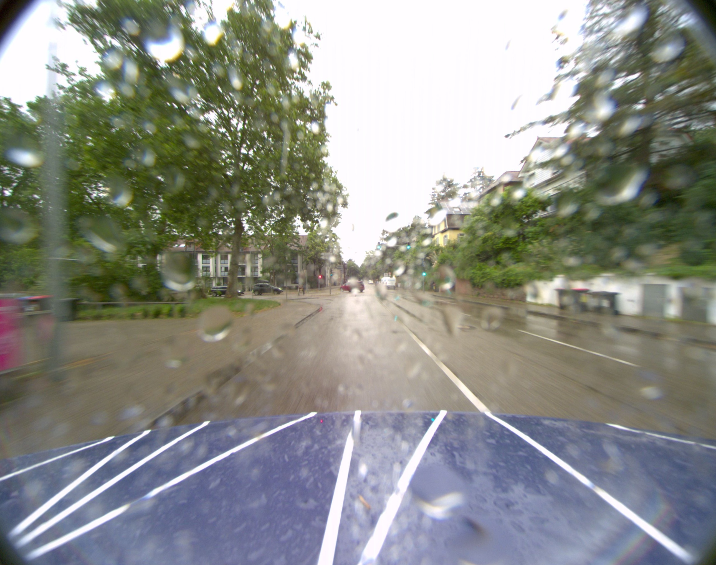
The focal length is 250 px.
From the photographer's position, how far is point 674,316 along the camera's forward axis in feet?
28.0

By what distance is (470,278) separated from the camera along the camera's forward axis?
73.1 ft

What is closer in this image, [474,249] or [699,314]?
[699,314]

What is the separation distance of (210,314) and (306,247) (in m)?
50.8

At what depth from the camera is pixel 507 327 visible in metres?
17.0

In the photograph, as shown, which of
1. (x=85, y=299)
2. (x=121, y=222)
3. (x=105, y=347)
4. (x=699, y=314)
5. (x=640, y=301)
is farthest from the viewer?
(x=121, y=222)

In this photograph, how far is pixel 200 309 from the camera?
12602 mm

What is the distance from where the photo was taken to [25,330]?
12.4 ft

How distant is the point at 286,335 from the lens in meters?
7.94

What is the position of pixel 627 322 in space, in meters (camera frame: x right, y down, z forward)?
(10.66, 1.58, 9.95)

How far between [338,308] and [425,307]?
5184mm

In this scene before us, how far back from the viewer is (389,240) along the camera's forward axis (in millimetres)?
70857

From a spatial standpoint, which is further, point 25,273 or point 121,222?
point 25,273

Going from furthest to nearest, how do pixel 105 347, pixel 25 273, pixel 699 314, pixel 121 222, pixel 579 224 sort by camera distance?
pixel 25 273
pixel 121 222
pixel 579 224
pixel 699 314
pixel 105 347

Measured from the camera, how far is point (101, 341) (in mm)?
6858

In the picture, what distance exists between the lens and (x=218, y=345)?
20.9 ft

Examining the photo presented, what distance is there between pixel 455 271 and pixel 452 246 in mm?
21035

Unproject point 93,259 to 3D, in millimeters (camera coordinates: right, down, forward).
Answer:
(-15564, -1364, 14941)

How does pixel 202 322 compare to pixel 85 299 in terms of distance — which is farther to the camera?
pixel 85 299

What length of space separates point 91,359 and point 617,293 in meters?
17.0

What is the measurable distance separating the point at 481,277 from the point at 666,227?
9.98 metres

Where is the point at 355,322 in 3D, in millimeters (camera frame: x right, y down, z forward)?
(-94, 1582, 9920)

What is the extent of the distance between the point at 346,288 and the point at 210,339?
3150cm
